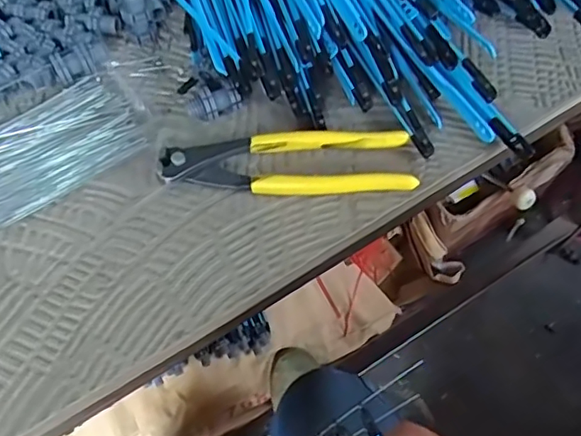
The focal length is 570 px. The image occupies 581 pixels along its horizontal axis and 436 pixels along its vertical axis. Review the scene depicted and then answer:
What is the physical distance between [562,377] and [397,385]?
31.2cm

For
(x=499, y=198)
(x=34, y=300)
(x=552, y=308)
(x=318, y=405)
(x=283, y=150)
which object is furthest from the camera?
(x=552, y=308)

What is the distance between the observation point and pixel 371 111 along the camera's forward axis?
1.333 ft

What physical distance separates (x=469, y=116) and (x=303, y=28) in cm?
12.8

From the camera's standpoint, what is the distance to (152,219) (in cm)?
36.7

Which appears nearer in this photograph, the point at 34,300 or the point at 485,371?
the point at 34,300

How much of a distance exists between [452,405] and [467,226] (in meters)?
0.317

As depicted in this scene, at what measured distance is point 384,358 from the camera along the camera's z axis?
1036 mm

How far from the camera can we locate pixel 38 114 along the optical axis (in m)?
0.403

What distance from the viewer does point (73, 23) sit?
426 mm

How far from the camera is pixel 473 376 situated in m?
1.036

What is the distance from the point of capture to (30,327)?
33.0cm

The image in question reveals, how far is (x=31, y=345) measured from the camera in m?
0.324

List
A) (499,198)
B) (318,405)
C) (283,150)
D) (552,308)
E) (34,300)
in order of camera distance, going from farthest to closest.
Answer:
(552,308) > (499,198) > (318,405) > (283,150) > (34,300)

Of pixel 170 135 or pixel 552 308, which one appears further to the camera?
pixel 552 308

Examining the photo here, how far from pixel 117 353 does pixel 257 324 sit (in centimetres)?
54.2

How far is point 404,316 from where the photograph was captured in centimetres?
108.1

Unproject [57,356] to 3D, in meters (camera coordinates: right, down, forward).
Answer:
(-0.133, 0.079, 0.322)

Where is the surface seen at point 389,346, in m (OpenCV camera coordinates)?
(0.186, 0.241, 1.071)

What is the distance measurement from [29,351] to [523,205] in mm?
815

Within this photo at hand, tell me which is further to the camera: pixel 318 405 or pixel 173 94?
pixel 318 405

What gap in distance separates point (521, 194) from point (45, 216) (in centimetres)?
77.9

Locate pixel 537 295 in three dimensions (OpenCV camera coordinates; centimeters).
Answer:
(47.5, 15.0, 110.8)
